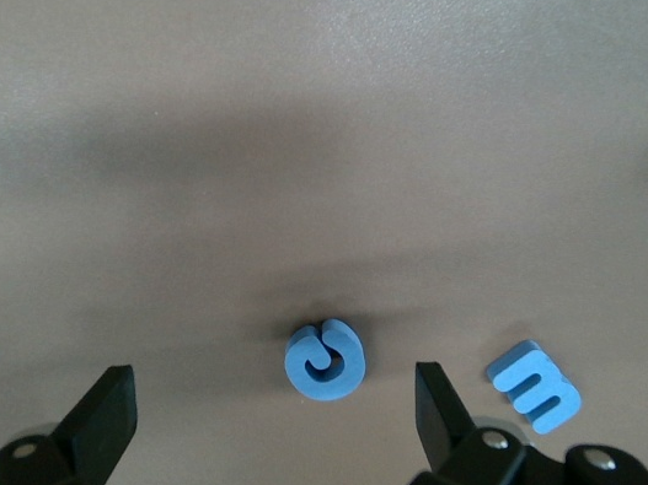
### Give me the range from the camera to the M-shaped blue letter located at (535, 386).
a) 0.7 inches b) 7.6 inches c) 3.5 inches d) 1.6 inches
b

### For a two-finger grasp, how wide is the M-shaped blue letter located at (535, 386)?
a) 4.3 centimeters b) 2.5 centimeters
b

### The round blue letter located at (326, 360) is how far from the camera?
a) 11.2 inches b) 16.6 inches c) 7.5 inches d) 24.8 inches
c

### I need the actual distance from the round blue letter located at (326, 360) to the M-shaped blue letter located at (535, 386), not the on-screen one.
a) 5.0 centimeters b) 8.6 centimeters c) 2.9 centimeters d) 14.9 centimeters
b

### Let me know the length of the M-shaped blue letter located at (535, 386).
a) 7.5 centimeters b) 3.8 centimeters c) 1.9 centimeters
b

